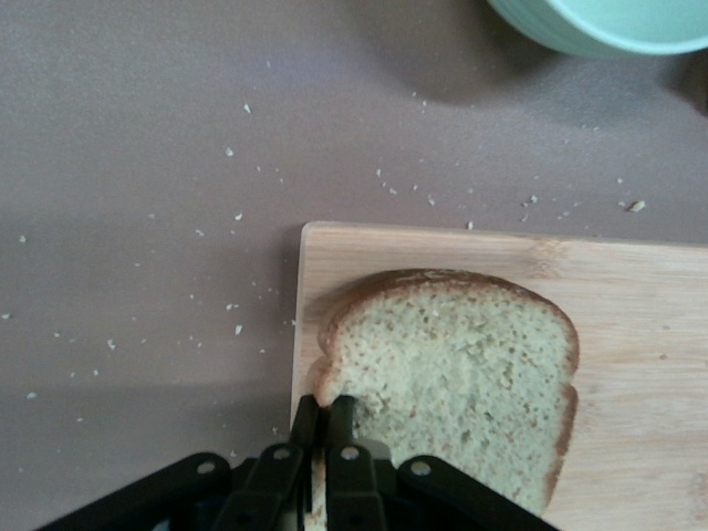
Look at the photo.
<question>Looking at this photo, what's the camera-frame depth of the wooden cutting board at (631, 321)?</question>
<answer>Roughly 0.188 meters.</answer>
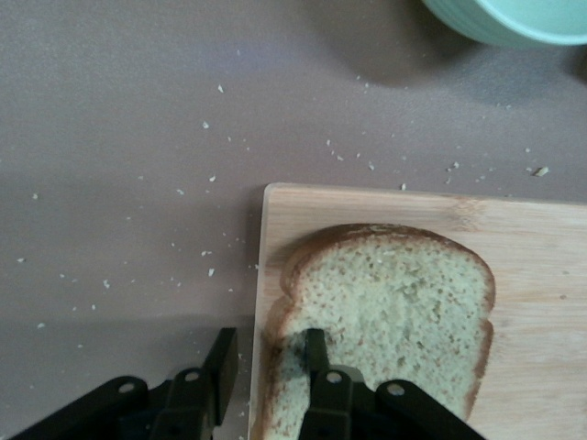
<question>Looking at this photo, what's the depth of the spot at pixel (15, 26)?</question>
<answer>Roughly 0.137 meters.</answer>
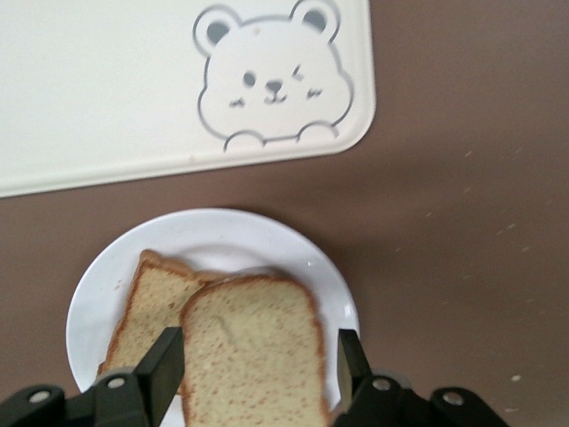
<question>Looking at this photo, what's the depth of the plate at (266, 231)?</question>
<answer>Roughly 0.274 meters.</answer>
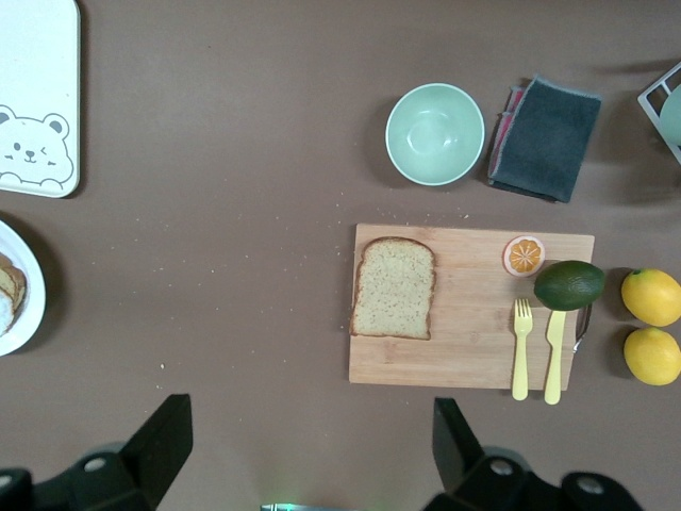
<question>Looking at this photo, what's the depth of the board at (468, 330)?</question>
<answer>Roughly 0.590 meters.</answer>
